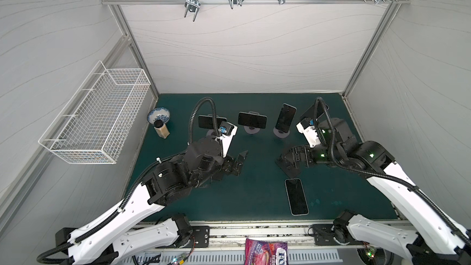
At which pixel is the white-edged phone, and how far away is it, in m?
(298, 204), 0.824 m
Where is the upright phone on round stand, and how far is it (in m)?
(287, 114), 0.961 m
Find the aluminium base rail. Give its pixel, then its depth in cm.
(193, 235), 75.1 cm
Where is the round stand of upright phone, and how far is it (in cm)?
(278, 133), 106.2 cm
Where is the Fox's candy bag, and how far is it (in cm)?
(263, 260), 68.4 cm
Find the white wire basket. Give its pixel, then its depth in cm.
(93, 124), 69.9 cm
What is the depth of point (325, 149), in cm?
56.8
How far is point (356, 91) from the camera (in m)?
1.20
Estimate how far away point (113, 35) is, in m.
0.87
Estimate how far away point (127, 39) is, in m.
0.95
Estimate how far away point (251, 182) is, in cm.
88.3
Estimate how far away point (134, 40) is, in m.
0.97
